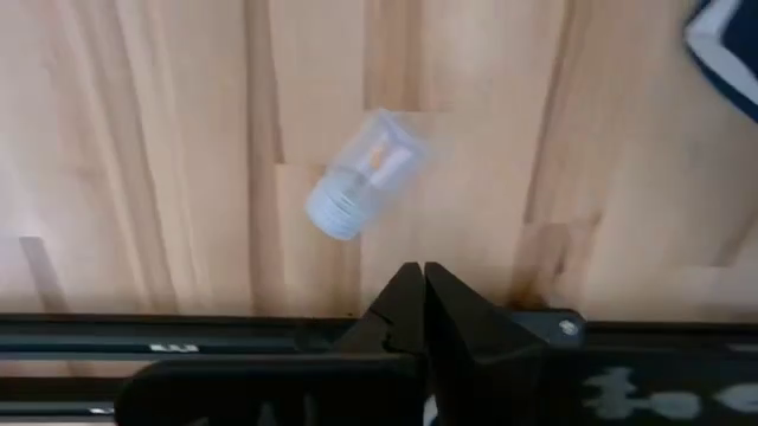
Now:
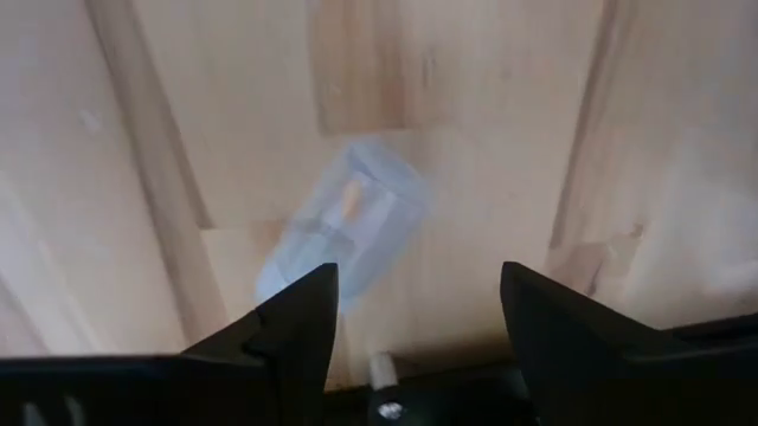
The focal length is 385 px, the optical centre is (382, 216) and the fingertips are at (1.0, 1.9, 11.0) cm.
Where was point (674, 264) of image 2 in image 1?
[628, 257]
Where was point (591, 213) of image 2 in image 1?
[556, 198]
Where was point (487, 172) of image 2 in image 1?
[475, 152]
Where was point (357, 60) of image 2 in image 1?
[392, 62]
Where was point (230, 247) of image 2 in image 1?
[291, 179]
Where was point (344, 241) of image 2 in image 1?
[367, 184]
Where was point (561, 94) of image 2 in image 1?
[530, 100]
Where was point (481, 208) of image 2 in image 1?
[469, 180]
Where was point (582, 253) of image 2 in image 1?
[550, 232]
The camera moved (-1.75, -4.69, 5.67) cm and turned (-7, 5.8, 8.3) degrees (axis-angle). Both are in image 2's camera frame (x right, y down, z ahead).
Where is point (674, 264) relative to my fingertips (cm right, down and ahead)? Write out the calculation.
In image 1: (628, 257)
Lens distortion: small
Without the rotation = (628, 257) rotated by (7, -5.8, -8.3) degrees = (576, 178)
Parallax in x = 576 − 674 = -98 px
Pixels from centre = 576 − 382 = 194 px
Depth = (focal length × move right − pixels from centre × move ahead) / parallax = (385 × (-1.75) − 194 × 5.67) / (-98) = (-673.75 − 1099.98) / (-98) = -1773.73 / (-98) = 18.1 cm
Right of the camera ≈ 13.9 cm
Down from the camera ≈ 2.3 cm
Offset = (right, down, depth) − fingertips = (13.9, 2.3, 18.1) − (1.0, 1.9, 11.0) = (12.9, 0.4, 7.1) cm
Between the fingers? no
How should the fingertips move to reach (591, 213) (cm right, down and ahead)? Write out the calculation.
In image 1: (556, 198)
Lens distortion: small
Without the rotation = (556, 198) rotated by (7, -5.8, -8.3) degrees = (506, 130)
Parallax in x = 506 − 591 = -85 px
Pixels from centre = 506 − 382 = 124 px
Depth = (focal length × move right − pixels from centre × move ahead) / parallax = (385 × (-1.75) − 124 × 5.67) / (-85) = (-673.75 − 703.08) / (-85) = -1376.83 / (-85) = 16.2 cm
Right of the camera = (x − centre x) × depth / focal length = (591 − 382) × 16.2 / 385 = 8.8 cm
Down from the camera = (y − centre y) × depth / focal length = (213 − 216) × 16.2 / 385 = -0.1 cm
Offset = (right, down, depth) − fingertips = (8.8, -0.1, 16.2) − (1.0, 1.9, 11.0) = (7.8, -2.0, 5.2) cm
Between the fingers? no
